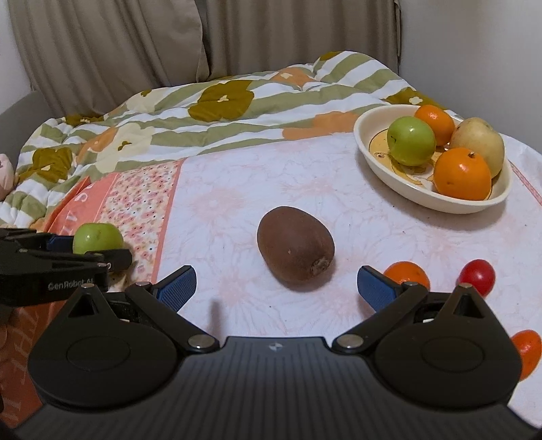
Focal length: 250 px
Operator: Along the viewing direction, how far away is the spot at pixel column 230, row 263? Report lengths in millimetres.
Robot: That's 198 millimetres.
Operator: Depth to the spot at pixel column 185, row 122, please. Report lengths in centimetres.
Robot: Roughly 80.6 centimetres from the viewpoint.
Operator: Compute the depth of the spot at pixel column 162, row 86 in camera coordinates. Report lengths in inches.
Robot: 43.0 inches from the camera.
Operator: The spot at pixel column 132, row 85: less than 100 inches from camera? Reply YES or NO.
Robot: YES
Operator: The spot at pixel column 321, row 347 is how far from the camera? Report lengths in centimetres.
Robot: The depth is 5.5 centimetres.
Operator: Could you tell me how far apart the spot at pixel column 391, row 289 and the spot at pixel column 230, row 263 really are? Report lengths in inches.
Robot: Close to 5.2 inches.
